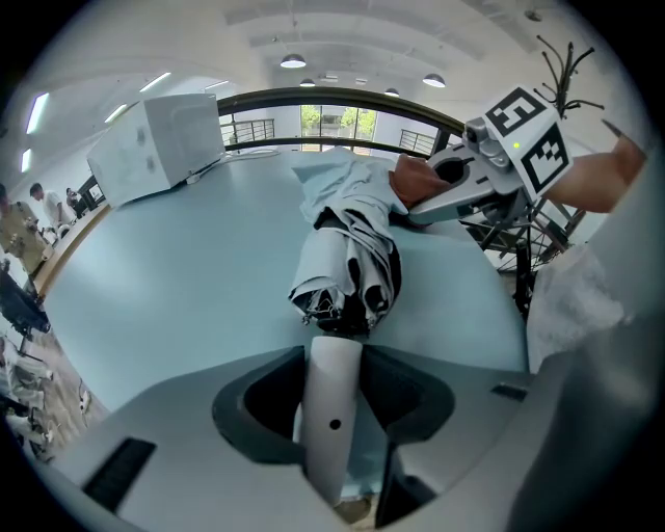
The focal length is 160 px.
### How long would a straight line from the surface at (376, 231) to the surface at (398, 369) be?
Approx. 3.1 in.

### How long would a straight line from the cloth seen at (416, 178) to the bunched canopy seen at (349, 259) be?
Approx. 5.7 in.

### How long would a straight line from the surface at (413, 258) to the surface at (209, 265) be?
Approx. 9.5 in.

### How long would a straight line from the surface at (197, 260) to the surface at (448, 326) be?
Approx. 11.1 in.

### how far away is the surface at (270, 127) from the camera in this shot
Approx. 162.2 in.

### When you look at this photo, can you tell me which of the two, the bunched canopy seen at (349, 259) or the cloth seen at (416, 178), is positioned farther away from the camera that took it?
The cloth.

